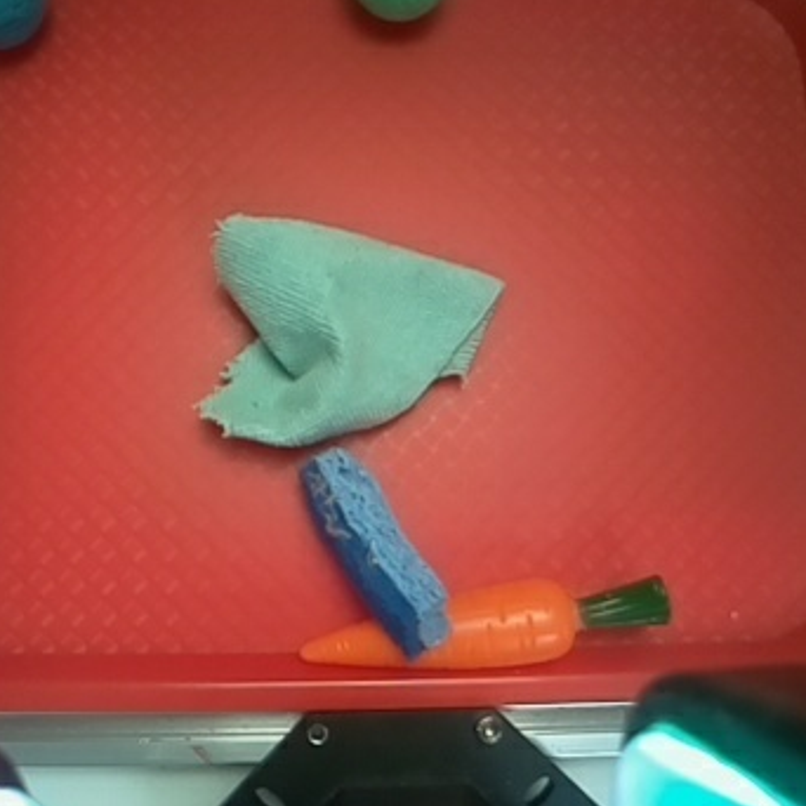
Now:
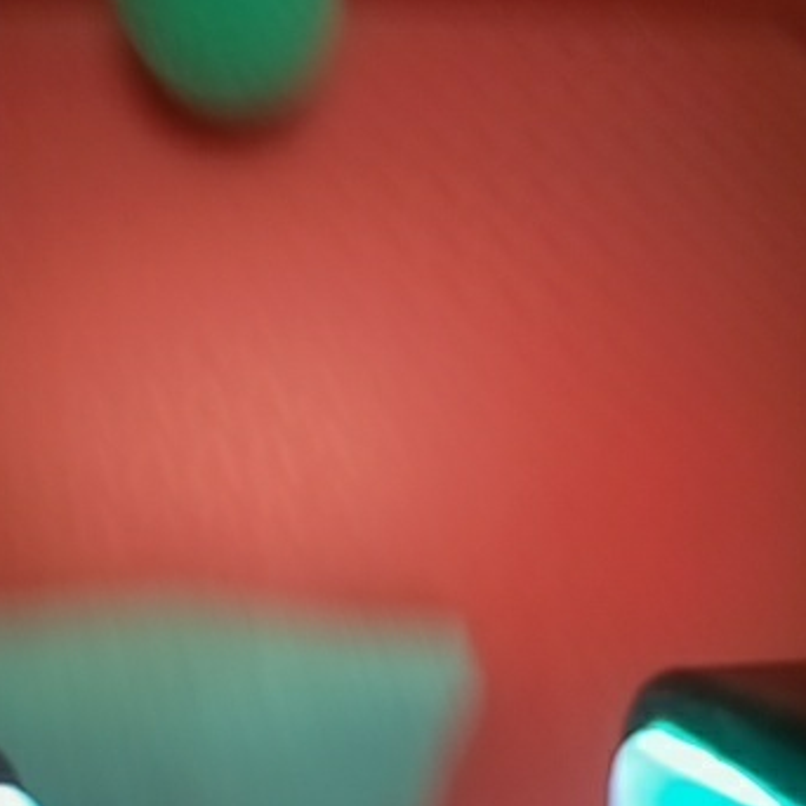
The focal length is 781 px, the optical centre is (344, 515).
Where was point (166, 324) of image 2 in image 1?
[386, 129]
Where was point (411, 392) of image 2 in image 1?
[514, 171]
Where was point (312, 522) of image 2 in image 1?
[456, 232]
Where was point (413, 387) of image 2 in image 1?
[516, 169]
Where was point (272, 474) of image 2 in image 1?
[436, 207]
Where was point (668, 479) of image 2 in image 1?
[663, 230]
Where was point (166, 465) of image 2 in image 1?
[382, 198]
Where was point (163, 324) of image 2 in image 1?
[385, 129]
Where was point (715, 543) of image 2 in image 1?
[691, 268]
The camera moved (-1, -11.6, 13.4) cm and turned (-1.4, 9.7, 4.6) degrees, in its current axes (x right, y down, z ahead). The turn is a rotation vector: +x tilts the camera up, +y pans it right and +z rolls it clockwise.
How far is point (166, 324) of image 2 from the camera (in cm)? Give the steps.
In image 1: (386, 129)
Lens distortion: small
Without the rotation = (386, 129) rotated by (1.4, -9.7, -4.6) degrees = (220, 105)
Parallax in y = 105 − 324 = -219 px
Pixels from centre = 105 − 515 = -410 px
Depth = (focal length × move down − pixels from centre × move ahead) ÷ parallax = (781 × (-11.6) − (-410) × 13.4) ÷ (-219) = (-9059.6 − (-5494)) ÷ (-219) = -3565.6 ÷ (-219) = 16.3 cm
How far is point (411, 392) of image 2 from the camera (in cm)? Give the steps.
In image 1: (514, 171)
Lens distortion: small
Without the rotation = (514, 171) rotated by (1.4, -9.7, -4.6) degrees = (352, 148)
Parallax in y = 148 − 392 = -244 px
Pixels from centre = 148 − 515 = -367 px
Depth = (focal length × move down − pixels from centre × move ahead) ÷ parallax = (781 × (-11.6) − (-367) × 13.4) ÷ (-244) = (-9059.6 − (-4917.8)) ÷ (-244) = -4141.8 ÷ (-244) = 17.0 cm
